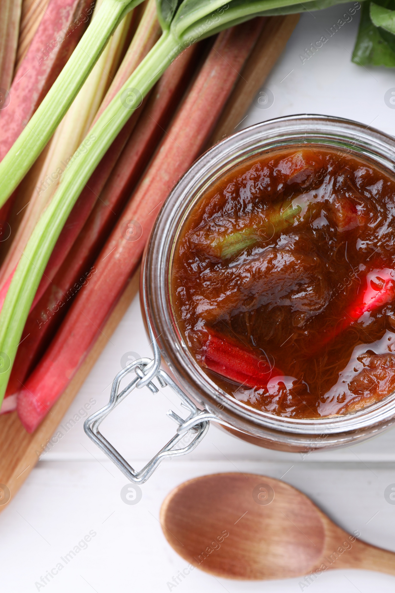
Q1. Planning a pinch grasp on the metal wire clasp: how wide is it in mm? Roughly is fine. Number only.
A1. 34

Q2. how long the green rhubarb stalk located at [254, 233] in real life
Report lengths in mm. Roughly is fine. Number only.
A2. 31

